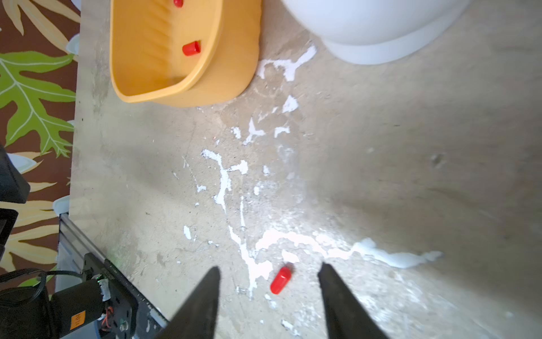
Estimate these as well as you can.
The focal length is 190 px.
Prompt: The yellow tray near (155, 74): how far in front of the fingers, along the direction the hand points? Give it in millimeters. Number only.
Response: 192

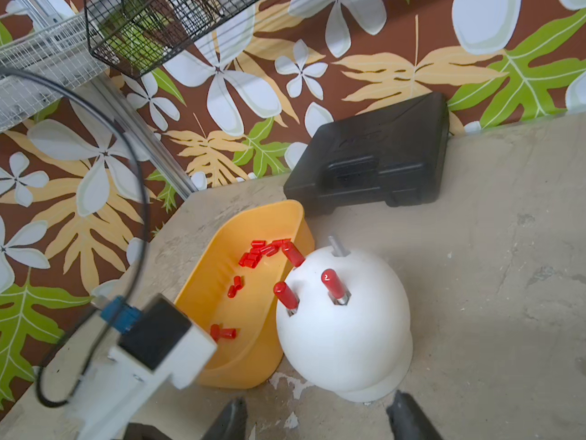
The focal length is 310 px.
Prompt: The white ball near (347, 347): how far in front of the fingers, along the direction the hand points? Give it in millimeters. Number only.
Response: 100

